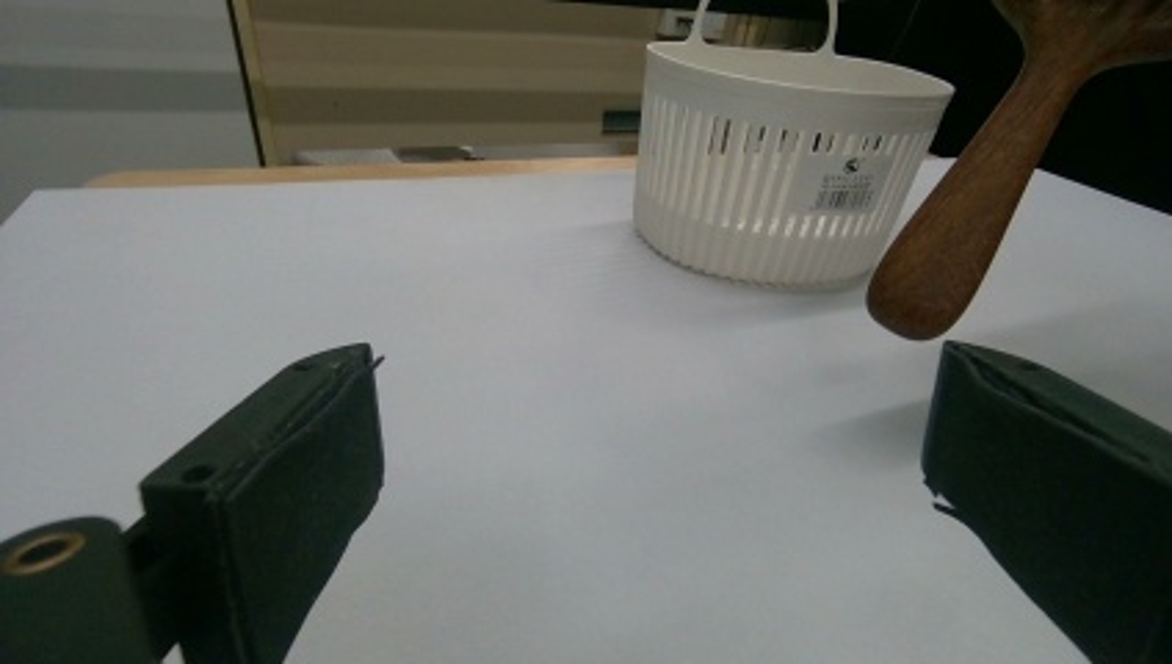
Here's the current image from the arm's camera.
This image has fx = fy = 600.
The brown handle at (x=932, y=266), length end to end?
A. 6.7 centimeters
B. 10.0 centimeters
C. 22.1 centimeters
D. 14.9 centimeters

B

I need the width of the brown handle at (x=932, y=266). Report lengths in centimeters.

2.3 centimeters

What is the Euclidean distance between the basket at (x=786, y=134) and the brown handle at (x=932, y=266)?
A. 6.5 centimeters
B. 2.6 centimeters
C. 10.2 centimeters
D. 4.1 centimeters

C

